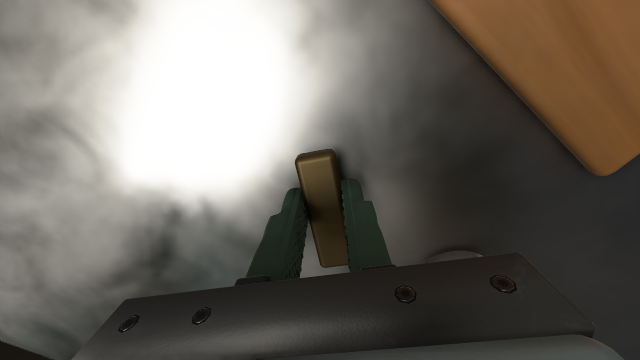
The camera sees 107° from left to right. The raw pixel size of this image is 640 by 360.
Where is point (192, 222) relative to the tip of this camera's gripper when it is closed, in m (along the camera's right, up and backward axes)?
(-0.090, -0.018, -0.011)

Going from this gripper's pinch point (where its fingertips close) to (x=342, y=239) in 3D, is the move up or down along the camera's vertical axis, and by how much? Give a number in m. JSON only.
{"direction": "down", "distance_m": 0.027}

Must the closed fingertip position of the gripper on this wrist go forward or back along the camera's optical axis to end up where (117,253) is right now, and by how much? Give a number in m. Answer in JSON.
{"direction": "forward", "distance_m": 0.022}

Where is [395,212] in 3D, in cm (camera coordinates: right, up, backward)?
(5.0, -2.1, -15.7)

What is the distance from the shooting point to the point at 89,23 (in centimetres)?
12.0

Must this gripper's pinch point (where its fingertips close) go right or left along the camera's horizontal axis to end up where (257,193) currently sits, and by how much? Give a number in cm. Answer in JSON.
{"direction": "left", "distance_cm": 4.3}

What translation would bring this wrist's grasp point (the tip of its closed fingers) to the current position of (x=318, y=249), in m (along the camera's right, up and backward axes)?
(-0.004, -0.034, -0.002)

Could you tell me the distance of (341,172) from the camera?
0.484ft

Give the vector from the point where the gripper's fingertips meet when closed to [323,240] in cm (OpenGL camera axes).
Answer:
(-0.1, -2.7, 0.1)

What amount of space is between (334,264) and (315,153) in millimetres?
76

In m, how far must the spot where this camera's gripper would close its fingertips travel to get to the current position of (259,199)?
0.043

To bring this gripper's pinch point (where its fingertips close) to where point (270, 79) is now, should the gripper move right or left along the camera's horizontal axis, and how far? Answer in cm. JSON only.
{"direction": "left", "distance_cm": 3.0}

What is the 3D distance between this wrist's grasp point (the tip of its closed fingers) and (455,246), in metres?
0.099

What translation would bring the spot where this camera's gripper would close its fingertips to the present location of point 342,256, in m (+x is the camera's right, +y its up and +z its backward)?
(0.012, -0.039, -0.003)

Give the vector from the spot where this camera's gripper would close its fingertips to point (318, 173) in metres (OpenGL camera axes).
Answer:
(-0.004, 0.014, 0.018)

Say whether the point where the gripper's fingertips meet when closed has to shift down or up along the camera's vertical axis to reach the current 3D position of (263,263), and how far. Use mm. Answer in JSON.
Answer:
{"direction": "down", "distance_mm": 21}

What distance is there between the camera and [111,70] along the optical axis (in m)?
0.128

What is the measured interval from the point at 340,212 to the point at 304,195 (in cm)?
2.4

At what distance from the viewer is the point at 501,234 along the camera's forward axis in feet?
0.533

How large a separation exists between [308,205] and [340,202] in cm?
1.9
